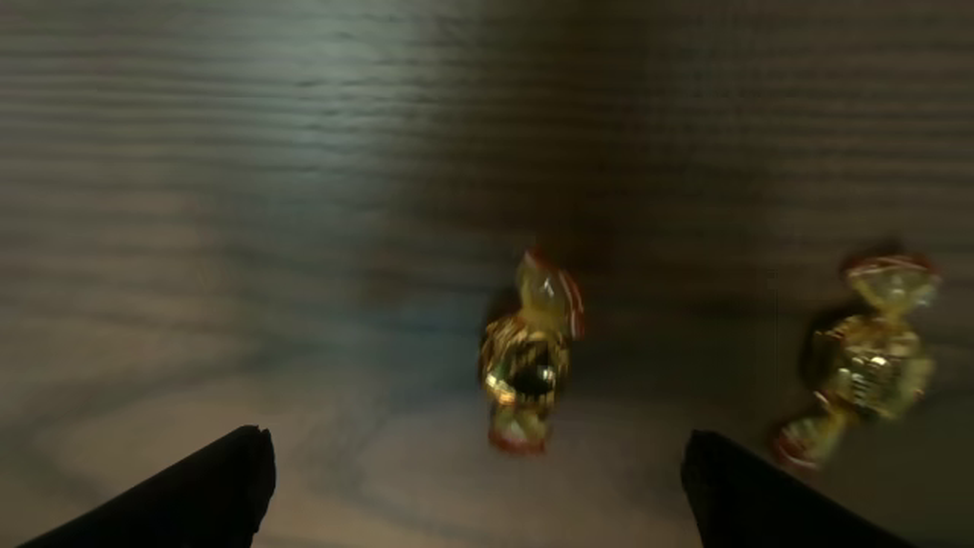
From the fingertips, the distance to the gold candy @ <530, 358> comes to 2 centimetres.
